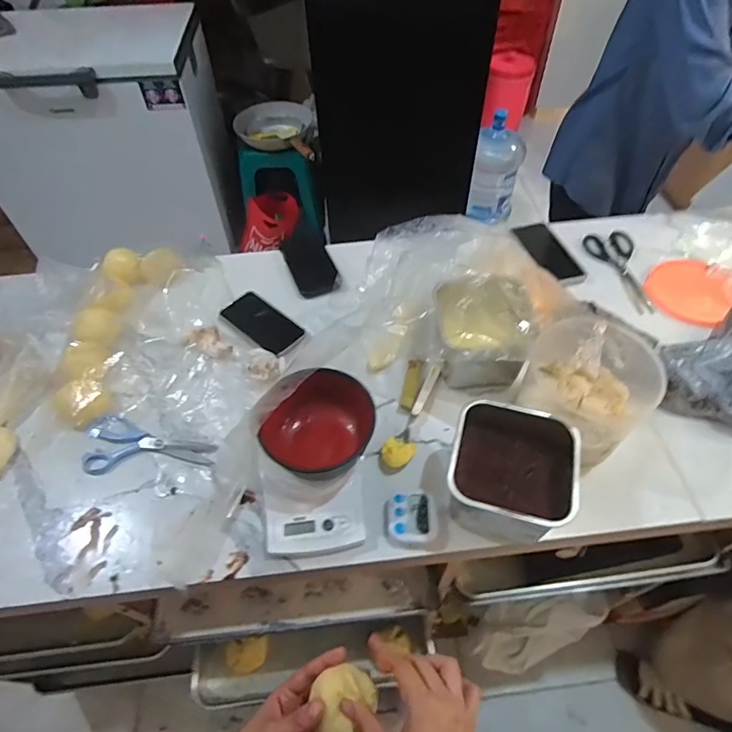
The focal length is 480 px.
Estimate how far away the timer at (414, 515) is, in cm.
59.2
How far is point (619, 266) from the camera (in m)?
0.854
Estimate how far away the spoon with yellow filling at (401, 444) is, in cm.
67.7
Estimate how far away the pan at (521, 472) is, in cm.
58.0
